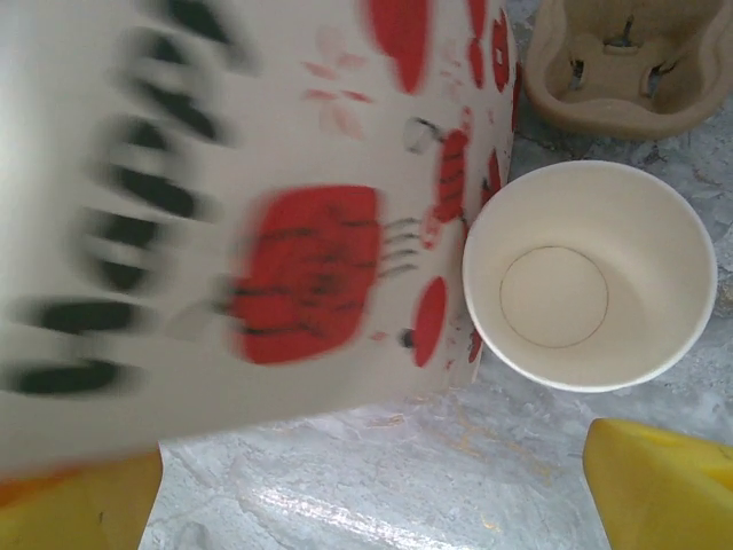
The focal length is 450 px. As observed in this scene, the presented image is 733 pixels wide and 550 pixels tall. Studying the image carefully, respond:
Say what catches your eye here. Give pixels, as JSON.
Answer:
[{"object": "red-and-white paper bag", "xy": [262, 228]}]

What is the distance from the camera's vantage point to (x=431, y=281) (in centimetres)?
17.5

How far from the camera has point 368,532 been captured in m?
0.302

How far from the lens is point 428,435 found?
0.981 ft

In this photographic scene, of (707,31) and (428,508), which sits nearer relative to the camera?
(707,31)

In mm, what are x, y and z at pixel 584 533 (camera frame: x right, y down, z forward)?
(129, 154, 264)

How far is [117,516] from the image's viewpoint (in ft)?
0.261

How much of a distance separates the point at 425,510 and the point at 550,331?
5.64 inches

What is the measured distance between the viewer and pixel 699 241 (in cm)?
17.3

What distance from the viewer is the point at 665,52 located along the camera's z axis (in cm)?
26.7

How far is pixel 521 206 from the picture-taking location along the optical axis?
0.661 feet

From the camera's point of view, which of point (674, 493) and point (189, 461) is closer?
point (674, 493)

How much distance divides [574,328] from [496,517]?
0.425 feet

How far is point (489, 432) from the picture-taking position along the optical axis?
288 millimetres

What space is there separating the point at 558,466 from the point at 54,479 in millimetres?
278

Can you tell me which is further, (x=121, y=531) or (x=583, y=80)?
(x=583, y=80)

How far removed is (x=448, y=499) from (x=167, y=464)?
0.731 ft

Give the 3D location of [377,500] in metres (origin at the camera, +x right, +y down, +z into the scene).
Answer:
(0.006, 0.153, 0.303)
